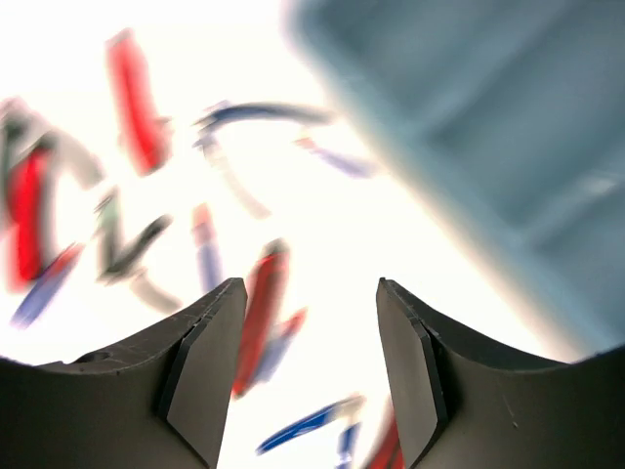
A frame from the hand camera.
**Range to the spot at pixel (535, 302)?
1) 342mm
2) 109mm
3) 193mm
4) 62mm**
1) 342mm

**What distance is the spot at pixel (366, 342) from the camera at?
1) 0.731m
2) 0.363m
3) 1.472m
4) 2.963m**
2) 0.363m

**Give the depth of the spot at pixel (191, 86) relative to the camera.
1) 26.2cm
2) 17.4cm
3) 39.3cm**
3) 39.3cm

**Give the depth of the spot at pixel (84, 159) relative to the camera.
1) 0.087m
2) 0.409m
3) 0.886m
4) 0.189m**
2) 0.409m

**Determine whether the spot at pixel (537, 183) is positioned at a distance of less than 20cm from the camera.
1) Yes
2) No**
2) No

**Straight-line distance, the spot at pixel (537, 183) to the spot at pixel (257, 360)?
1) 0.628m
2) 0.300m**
2) 0.300m

